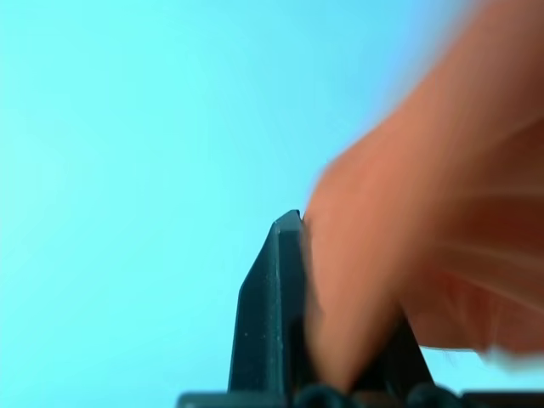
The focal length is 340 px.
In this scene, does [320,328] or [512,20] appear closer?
[320,328]

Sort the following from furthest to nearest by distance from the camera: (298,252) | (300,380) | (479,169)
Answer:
(479,169) → (298,252) → (300,380)

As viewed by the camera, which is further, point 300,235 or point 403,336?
point 300,235

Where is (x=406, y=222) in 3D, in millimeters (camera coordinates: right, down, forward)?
(34, 5, 82)

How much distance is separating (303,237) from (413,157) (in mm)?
37

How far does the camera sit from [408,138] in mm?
91

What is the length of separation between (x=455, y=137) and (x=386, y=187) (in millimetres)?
25

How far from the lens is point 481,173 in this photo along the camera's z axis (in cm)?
9.7

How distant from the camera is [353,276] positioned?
71 mm

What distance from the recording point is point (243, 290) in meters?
0.067

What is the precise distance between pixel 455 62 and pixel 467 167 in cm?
3.0

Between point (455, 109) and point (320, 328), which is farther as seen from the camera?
point (455, 109)

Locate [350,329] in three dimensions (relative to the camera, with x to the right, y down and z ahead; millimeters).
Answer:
(15, 23, 61)

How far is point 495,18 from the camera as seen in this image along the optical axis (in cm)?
9.5

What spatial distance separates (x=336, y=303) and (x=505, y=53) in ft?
0.270

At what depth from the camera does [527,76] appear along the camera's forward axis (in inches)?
3.48

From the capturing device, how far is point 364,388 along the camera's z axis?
5.7cm

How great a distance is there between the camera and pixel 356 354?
2.33 inches

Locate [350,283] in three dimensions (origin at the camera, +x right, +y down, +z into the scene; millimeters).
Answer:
(17, 17, 70)

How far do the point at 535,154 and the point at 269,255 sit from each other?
0.086 metres

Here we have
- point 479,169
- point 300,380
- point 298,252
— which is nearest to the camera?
point 300,380

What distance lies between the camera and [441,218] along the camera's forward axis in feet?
0.326
